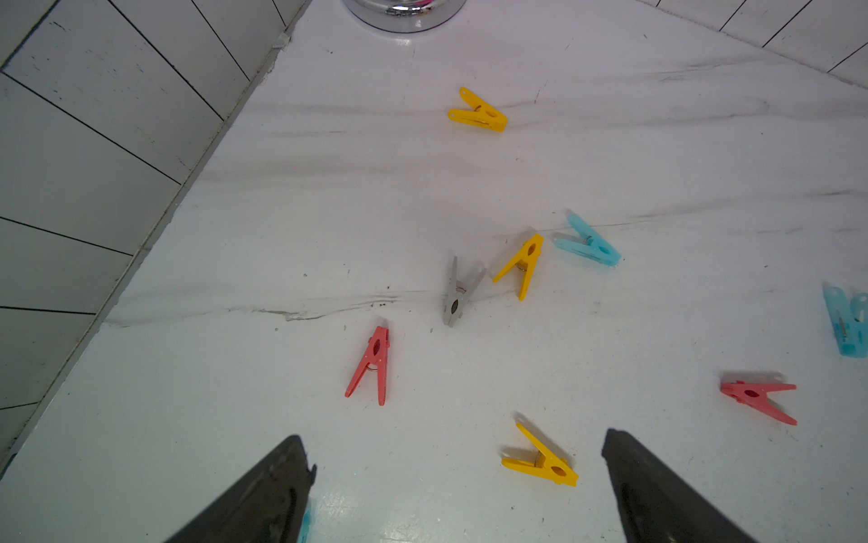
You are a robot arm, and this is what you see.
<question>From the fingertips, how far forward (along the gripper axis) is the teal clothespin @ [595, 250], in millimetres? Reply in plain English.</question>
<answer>Looking down the gripper's axis, the fingertips are behind the teal clothespin @ [595, 250] by 182 mm.</answer>
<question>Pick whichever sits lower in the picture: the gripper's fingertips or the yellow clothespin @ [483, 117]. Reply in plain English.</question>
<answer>The gripper's fingertips are lower in the picture.</answer>
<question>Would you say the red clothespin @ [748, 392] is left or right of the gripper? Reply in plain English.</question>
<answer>Relative to the end effector, the red clothespin @ [748, 392] falls on the right.</answer>
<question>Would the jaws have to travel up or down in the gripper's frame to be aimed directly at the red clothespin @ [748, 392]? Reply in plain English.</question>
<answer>In the end effector's frame, pointing straight at the red clothespin @ [748, 392] requires the gripper to move down.</answer>
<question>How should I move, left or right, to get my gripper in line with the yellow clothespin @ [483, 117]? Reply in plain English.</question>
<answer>To bring the tool in line with the yellow clothespin @ [483, 117], nudge it right.</answer>
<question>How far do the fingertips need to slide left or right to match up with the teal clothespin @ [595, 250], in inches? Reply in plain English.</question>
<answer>The side-to-side move that centers the gripper on the teal clothespin @ [595, 250] is 5 in to the right.</answer>
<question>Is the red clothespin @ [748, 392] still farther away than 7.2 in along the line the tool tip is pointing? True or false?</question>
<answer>false</answer>
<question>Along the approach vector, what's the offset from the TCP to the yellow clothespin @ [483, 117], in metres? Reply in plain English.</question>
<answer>Along the tool axis, the yellow clothespin @ [483, 117] sits beyond the tool tip by 0.26 m.</answer>
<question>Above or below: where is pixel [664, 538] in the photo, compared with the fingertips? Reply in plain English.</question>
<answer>In the photo, pixel [664, 538] is below the fingertips.</answer>
